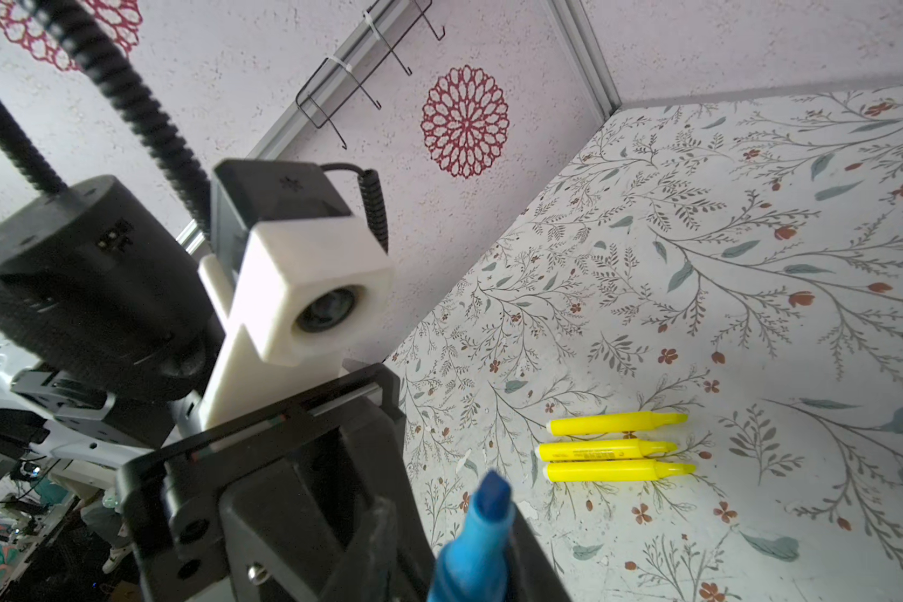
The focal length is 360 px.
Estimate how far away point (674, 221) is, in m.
0.43
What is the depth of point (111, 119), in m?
0.51
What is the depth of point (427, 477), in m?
0.46
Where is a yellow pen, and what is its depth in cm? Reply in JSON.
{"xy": [628, 448], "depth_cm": 31.0}
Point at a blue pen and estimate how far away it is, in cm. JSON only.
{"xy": [470, 576], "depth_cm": 7.3}
